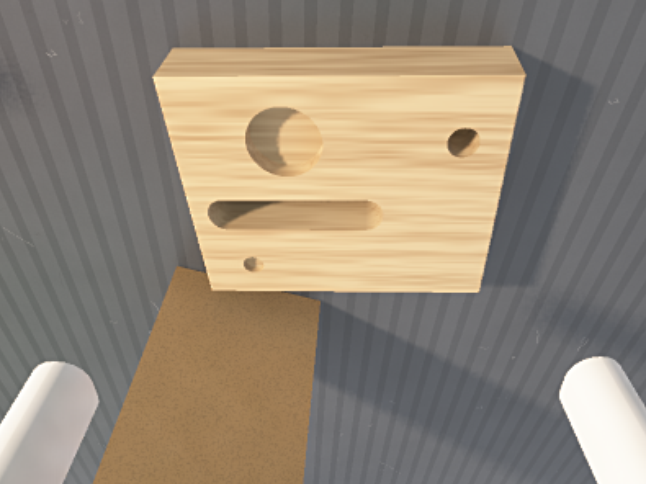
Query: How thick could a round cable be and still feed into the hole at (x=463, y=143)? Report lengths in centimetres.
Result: 1.1
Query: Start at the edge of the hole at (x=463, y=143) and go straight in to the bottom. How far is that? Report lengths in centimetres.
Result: 1.5
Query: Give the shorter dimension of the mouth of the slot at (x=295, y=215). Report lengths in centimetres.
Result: 1.4
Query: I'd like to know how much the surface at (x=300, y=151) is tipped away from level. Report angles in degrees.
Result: 1
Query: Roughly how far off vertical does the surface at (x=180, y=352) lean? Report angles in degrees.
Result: 0
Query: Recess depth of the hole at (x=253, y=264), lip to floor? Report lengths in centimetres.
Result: 0.3
